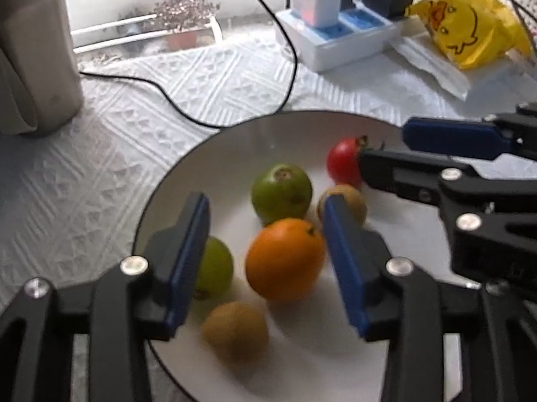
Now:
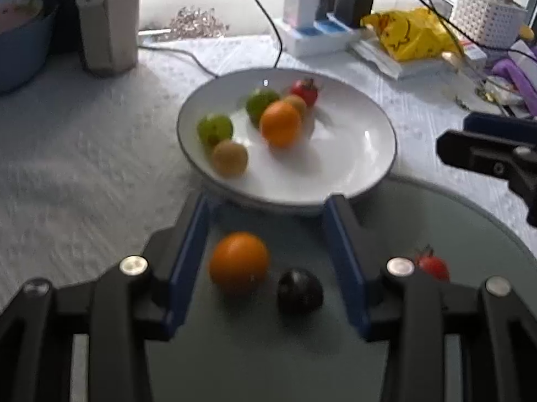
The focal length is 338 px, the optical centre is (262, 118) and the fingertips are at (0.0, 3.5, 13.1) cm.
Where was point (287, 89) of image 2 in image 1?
[323, 166]
